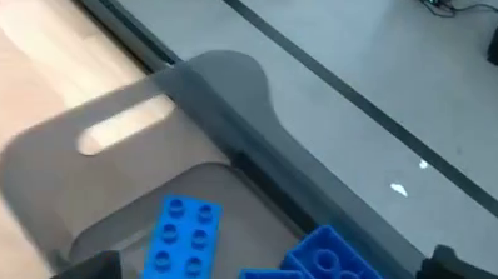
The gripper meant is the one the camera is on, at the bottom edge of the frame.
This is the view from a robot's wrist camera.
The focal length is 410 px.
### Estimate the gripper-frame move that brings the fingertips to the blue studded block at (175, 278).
Left 3.5cm, down 4.8cm, forward 7.3cm

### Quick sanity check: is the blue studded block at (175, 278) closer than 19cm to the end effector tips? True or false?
True

